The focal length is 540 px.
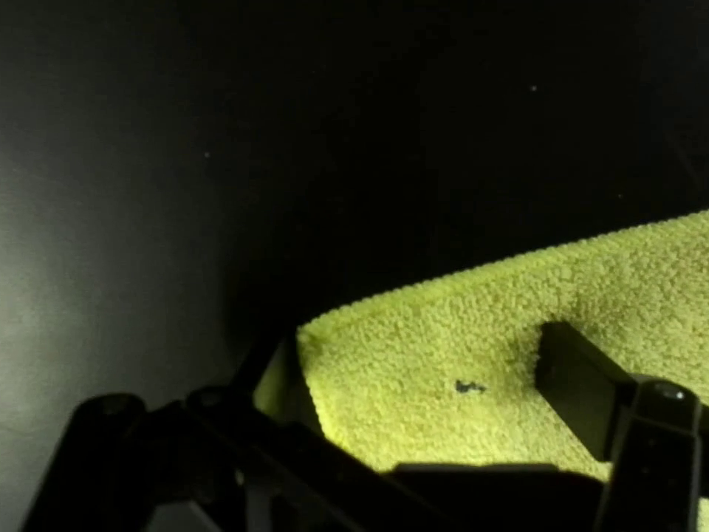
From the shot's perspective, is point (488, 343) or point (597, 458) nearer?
point (597, 458)

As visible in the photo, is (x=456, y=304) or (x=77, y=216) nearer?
(x=77, y=216)

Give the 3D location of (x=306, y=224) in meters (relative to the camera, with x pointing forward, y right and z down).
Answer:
(0.148, -0.013, -0.011)

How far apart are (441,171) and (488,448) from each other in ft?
0.296

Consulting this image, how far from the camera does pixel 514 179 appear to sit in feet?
0.504

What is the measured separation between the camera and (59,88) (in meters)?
0.130

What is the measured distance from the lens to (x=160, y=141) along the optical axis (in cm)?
13.7

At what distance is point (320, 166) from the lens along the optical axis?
0.145 metres

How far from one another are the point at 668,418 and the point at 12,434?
168 millimetres

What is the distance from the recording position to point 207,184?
0.141 meters

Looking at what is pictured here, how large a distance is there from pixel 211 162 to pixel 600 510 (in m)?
0.113

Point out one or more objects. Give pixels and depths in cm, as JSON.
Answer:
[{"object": "towel", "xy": [662, 287], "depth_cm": 16.8}]

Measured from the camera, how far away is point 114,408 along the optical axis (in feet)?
0.345

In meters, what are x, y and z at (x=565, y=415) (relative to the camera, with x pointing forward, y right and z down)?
(0.151, 0.056, 0.040)

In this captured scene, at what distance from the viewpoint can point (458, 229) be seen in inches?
6.11

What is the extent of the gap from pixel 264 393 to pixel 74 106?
86 millimetres

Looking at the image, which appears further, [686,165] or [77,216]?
[686,165]

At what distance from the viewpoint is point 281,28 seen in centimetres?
13.4
